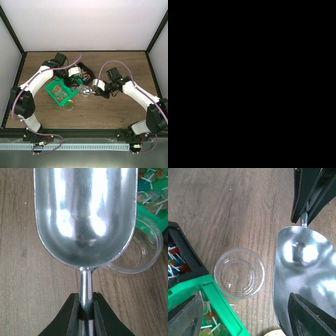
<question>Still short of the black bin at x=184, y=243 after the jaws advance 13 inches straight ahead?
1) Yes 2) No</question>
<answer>2</answer>
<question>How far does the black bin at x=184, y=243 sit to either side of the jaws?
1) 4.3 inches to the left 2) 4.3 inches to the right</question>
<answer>1</answer>
